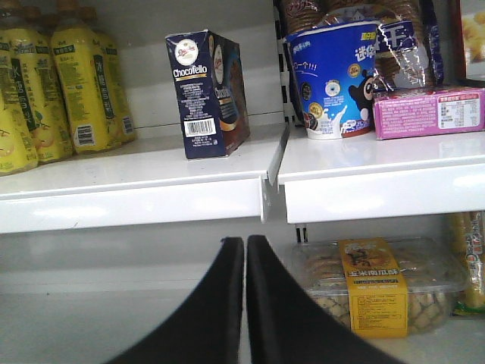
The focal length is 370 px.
Please estimate how far the cookies at (204, 95) lies from point (206, 256). I need it in centimetres. Format: JSON
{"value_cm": 42.3}
I want the one farther from the camera, point (473, 36) or the round blue tub at (333, 80). Format: JSON
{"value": "point (473, 36)"}
Could you work out the distance between the pink box at (428, 113) and the round blue tub at (333, 80), in centimetres? Format: JSON
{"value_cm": 9.0}
Find which of the pink box at (428, 113) and the yellow label at (372, 292) lies farther from the camera. Format: JSON
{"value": "yellow label"}
Looking at this photo, what's the depth of the cookies at (204, 95), in centimetres? Format: JSON
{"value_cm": 35.1}
Depth reading at point (212, 131), in centimetres? Format: JSON
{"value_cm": 36.0}
